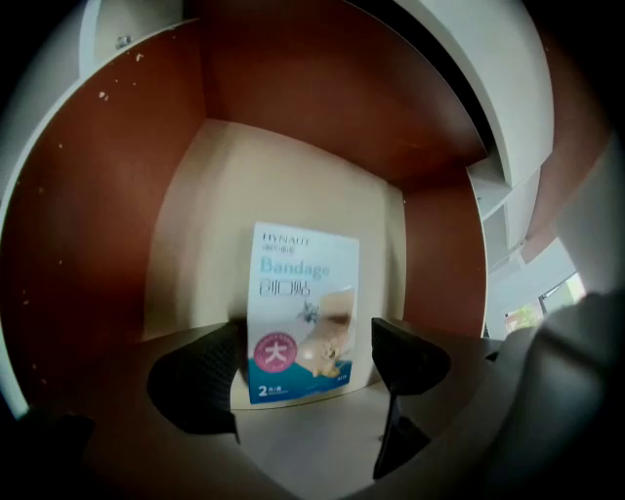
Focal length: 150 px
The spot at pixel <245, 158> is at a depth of 4.2 in.
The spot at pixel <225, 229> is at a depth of 3.8 in.
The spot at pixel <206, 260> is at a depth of 3.5 in.
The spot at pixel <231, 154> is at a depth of 4.0 in.
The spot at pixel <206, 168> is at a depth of 3.6 in.
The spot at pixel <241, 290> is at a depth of 3.8 in.
